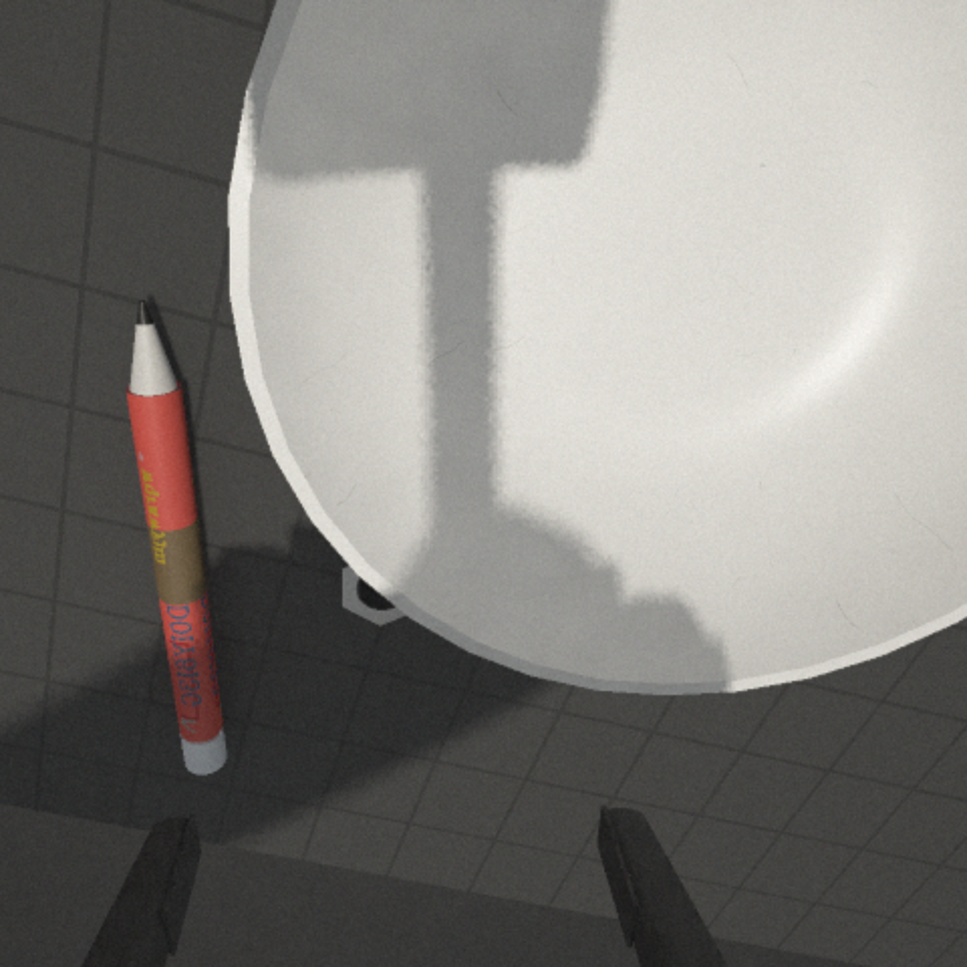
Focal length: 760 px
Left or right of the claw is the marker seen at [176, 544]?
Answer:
left
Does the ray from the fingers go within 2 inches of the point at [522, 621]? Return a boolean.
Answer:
true
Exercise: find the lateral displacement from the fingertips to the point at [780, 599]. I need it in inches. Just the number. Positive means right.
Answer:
3.2
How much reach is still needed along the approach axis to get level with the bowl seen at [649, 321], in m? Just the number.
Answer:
0.070
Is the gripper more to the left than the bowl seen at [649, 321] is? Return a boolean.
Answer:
true
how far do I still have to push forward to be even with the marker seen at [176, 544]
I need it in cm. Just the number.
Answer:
6.6
